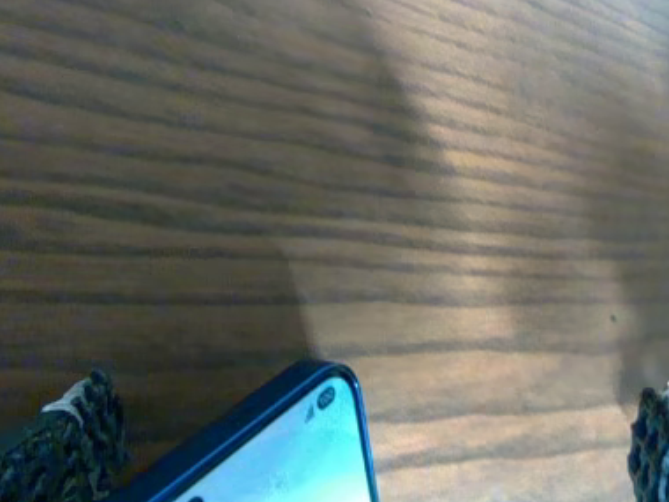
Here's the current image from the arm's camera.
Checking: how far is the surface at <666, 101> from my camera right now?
About 8.4 inches from the camera.
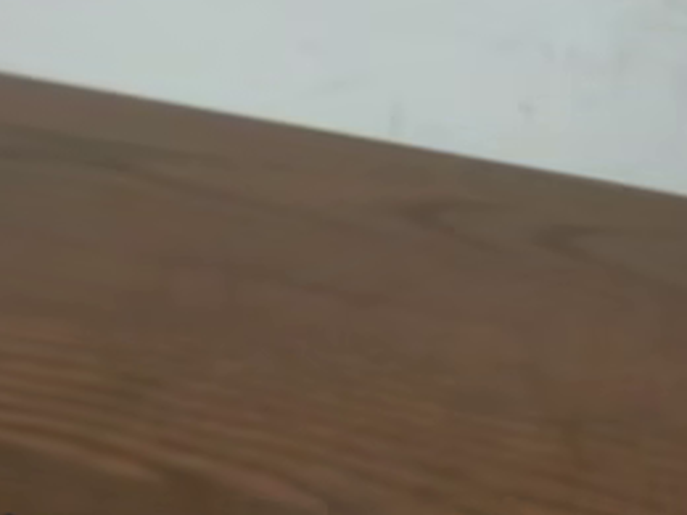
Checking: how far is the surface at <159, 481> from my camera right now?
About 12.8 inches from the camera.
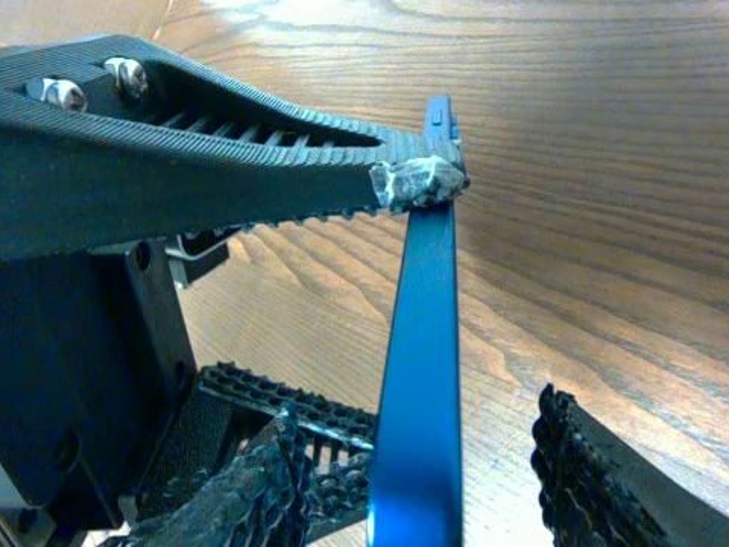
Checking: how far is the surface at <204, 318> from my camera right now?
About 16.6 inches from the camera.
